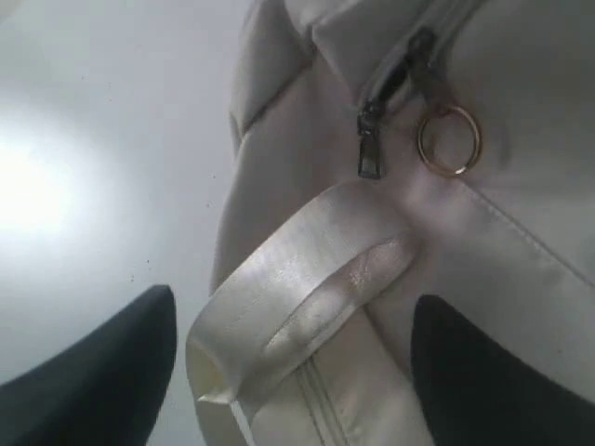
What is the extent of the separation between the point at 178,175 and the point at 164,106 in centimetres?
10.3

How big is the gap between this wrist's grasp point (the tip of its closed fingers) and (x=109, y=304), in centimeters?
28.3

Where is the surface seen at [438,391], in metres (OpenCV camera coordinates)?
(0.029, 0.038, 0.094)

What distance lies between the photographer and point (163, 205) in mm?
390

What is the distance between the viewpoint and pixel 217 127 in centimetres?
41.2

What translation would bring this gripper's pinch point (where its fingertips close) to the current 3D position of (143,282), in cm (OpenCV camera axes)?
(-11.8, 2.9, 23.5)

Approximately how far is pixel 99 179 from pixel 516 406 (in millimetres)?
443

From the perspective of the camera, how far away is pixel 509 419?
0.232ft

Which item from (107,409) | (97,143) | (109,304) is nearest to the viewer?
(107,409)

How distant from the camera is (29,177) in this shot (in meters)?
0.511

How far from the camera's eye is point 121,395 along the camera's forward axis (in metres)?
0.079

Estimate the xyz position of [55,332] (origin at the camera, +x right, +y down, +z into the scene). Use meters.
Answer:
(-0.192, 0.103, 0.369)

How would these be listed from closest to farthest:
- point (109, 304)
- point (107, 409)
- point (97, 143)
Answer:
1. point (107, 409)
2. point (109, 304)
3. point (97, 143)

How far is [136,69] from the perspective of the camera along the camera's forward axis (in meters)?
0.531

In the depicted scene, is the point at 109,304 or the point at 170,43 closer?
the point at 109,304

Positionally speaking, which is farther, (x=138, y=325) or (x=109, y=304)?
(x=109, y=304)

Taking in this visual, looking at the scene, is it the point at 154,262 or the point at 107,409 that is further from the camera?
the point at 154,262

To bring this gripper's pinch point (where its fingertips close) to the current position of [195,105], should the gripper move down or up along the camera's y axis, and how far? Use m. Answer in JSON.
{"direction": "up", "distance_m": 0.126}

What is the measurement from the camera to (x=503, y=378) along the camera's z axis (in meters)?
0.080

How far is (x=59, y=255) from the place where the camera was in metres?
0.417

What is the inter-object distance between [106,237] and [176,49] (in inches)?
9.15

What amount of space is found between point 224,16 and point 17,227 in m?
0.309

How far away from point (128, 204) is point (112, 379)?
0.356m

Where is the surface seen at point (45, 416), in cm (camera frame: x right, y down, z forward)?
(-3.4, 2.9, 6.2)

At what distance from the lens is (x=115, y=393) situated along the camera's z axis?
0.077 m

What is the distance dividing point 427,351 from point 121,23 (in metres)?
0.632

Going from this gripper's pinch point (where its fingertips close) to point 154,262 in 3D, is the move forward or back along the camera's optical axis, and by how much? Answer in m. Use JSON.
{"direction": "forward", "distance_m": 0.240}
